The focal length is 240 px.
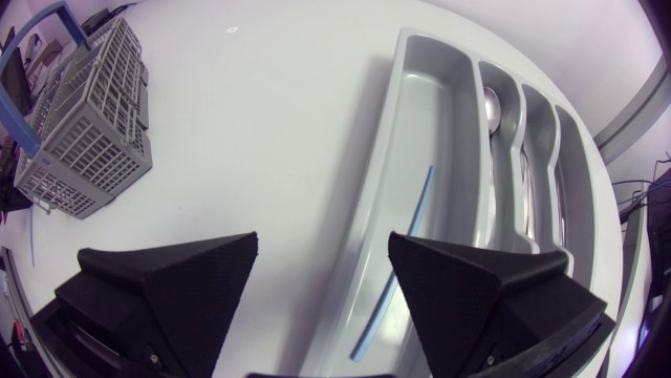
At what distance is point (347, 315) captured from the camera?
0.154 m

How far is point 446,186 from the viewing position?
0.649ft

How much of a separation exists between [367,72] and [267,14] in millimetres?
227

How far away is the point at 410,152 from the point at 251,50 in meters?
0.245

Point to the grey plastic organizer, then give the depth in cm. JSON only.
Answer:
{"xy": [451, 116], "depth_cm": 23.0}

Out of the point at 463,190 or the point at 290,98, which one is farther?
the point at 290,98

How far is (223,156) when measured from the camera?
21.1 centimetres

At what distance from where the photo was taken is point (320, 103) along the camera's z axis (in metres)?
0.239

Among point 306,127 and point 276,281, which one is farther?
point 306,127

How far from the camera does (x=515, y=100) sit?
19.3 cm

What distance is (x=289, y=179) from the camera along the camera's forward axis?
0.663 feet

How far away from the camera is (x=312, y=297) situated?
0.530 ft

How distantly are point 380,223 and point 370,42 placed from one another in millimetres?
250

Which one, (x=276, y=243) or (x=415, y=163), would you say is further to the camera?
(x=415, y=163)

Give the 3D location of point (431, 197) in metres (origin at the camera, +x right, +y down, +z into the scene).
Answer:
(0.092, 0.018, 0.195)

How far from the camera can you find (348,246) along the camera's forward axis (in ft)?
0.441

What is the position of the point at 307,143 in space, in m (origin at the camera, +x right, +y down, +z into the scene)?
(-0.017, -0.031, 0.218)

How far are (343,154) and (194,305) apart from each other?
17.6 centimetres
